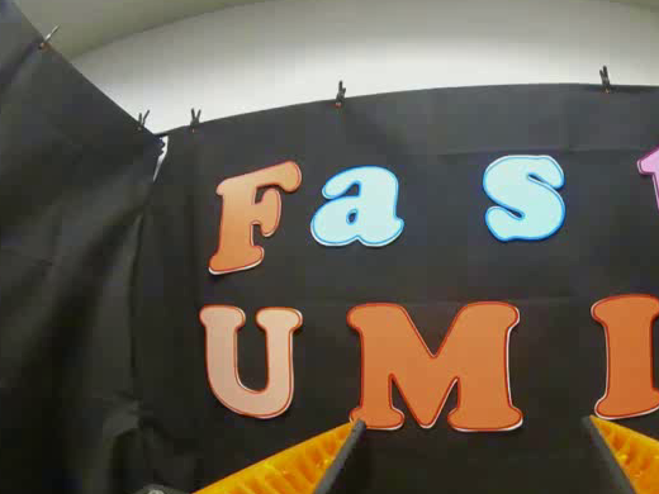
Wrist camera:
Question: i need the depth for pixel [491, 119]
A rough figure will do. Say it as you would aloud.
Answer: thirty-six inches

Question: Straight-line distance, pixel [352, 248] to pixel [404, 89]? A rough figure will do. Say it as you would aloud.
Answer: twenty-one inches

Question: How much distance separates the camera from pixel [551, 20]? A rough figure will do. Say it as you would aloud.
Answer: seventy-one inches

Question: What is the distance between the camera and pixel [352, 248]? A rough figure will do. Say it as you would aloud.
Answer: thirty-six inches

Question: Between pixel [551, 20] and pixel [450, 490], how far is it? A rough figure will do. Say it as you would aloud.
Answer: one hundred inches

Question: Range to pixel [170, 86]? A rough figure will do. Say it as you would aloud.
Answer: eighty-nine inches

